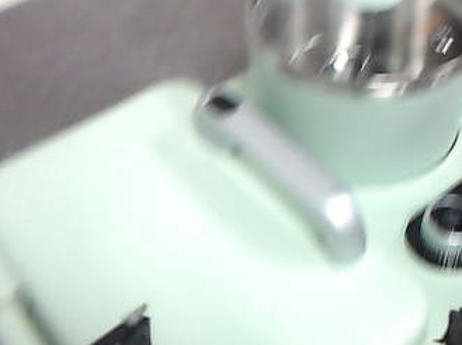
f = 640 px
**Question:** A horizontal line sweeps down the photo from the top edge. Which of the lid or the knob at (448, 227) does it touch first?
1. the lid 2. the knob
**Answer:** 1

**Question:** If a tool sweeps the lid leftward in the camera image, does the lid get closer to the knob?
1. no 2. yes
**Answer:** 1

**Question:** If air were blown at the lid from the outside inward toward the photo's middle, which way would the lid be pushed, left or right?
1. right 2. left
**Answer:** 2

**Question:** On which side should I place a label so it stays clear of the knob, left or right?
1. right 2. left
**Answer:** 2

